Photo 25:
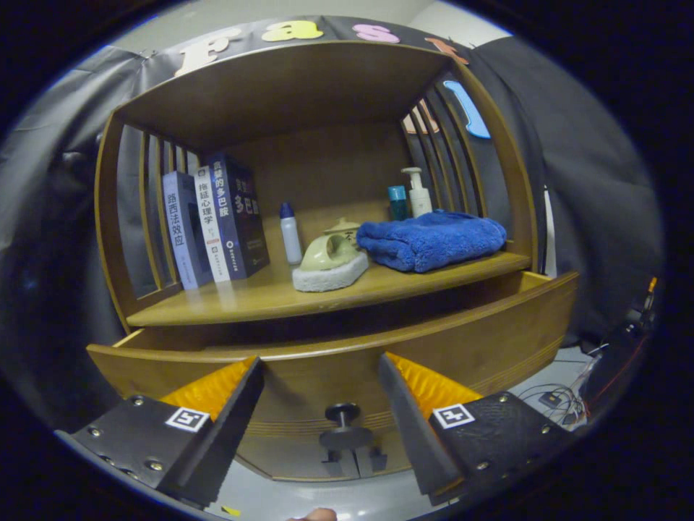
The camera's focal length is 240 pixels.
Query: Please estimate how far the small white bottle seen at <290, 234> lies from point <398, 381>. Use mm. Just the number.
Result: 388
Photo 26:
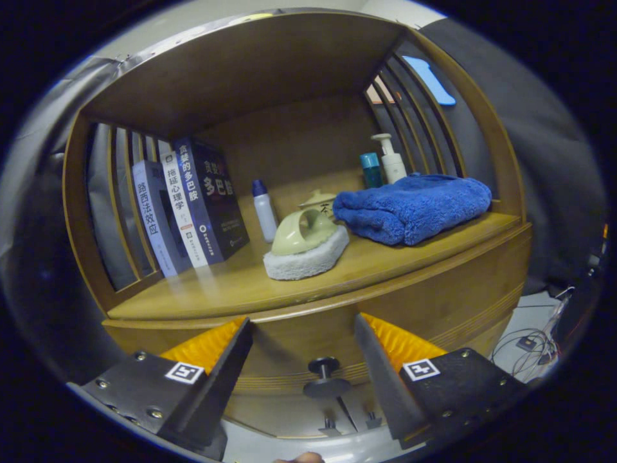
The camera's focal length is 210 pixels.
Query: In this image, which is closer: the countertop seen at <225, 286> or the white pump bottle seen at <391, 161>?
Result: countertop
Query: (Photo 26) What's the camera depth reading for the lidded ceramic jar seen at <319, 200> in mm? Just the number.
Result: 365
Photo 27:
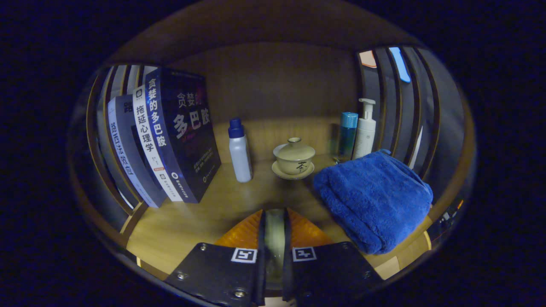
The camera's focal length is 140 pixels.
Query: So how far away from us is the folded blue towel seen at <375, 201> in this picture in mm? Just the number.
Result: 126
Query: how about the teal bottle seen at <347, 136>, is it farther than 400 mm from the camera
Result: no
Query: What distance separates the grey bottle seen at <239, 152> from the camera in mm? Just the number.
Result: 238
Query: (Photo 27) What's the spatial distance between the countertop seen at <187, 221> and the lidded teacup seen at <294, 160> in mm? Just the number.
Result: 218
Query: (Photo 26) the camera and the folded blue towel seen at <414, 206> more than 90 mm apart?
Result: yes
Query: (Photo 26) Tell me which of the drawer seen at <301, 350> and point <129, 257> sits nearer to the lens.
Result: drawer seen at <301, 350>
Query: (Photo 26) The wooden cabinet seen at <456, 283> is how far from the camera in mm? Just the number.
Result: 139
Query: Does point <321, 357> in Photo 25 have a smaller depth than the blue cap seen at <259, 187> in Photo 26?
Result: yes
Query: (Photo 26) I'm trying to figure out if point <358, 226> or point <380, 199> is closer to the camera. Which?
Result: point <380, 199>
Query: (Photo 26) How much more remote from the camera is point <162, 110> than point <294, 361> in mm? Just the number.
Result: 131
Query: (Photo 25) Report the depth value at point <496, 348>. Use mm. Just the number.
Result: 159
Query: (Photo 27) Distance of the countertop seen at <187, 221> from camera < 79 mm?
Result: no
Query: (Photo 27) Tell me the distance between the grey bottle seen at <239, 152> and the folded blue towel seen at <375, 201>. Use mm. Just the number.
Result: 222
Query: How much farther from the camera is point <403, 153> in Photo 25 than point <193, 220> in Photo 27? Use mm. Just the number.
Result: 365
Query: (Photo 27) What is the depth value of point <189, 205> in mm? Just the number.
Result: 208
